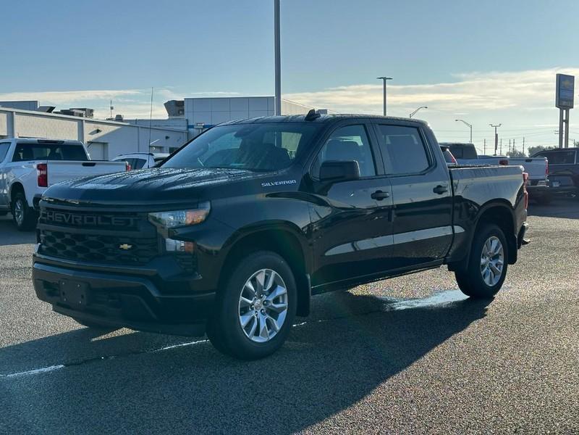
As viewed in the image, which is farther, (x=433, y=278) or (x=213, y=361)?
(x=433, y=278)

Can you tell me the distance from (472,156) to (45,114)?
22.2 meters

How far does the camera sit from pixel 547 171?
72.7ft

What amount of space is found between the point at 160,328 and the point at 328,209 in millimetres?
1762

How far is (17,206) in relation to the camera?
47.3 ft

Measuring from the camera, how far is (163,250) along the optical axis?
473cm

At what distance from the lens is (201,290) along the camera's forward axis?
188 inches

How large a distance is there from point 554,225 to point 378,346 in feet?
37.1

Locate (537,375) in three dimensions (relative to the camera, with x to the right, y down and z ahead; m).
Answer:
(1.83, 1.16, 4.94)

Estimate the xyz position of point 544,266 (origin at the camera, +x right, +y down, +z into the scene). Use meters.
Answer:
(3.77, 0.72, 9.89)

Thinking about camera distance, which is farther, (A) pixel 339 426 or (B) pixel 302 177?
(B) pixel 302 177

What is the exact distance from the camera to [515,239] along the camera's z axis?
8039 mm

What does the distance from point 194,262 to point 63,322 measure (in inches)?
92.9

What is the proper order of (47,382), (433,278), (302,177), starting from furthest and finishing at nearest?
(433,278) > (302,177) > (47,382)

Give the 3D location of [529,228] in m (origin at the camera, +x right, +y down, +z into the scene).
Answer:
(5.43, 0.24, 15.14)

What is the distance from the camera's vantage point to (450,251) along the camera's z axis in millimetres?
7133

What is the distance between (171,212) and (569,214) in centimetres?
1675

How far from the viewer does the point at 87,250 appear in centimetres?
500

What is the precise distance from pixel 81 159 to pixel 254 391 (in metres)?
12.3

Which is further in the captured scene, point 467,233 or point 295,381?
point 467,233

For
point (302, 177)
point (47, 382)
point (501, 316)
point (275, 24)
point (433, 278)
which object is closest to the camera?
point (47, 382)

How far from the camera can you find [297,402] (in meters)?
4.37

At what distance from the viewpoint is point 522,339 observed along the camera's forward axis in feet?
19.4
